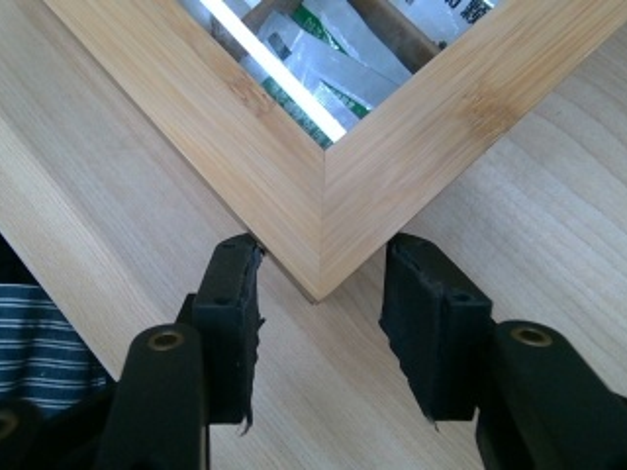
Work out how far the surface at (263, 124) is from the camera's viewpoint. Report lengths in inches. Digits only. 3.8
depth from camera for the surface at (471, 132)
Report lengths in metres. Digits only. 0.094
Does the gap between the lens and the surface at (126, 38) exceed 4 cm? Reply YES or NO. YES
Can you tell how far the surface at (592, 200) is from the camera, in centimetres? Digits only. 19.9
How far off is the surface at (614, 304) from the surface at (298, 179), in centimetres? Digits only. 17.2
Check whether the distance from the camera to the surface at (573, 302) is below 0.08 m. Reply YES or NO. NO
